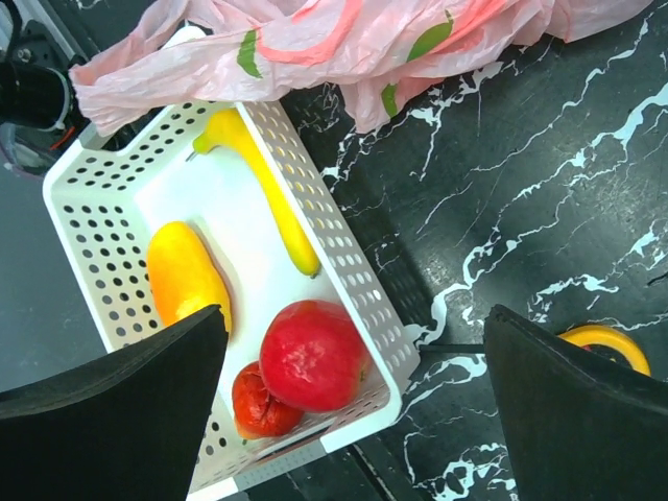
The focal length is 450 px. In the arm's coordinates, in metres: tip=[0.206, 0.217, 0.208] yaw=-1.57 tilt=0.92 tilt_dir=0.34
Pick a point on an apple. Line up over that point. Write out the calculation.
Apple: pixel (312, 355)
Where the gripper would land: (454, 273)
Error right in the picture ~ -0.079 m
Error up in the picture ~ -0.051 m
Picture right, in the arm's axes = (cos(yaw), sin(yaw)) = (cos(-1.57), sin(-1.57)) = (0.001, -1.000)
Picture up, in the arm's axes = (-sin(yaw), cos(yaw)) = (1.000, 0.001)
Move = error right * picture right + error up * picture up = -0.079 * (0.001, -1.000) + (-0.051) * (1.000, 0.001) = (-0.051, 0.079) m
New position = tip + move = (0.206, 0.217) + (-0.051, 0.079) = (0.155, 0.296) m
Length of the move = sqrt((-0.051)**2 + 0.079**2) = 0.094 m
Lined up before moving (within 0.02 m)? 0.094 >= 0.02, so no
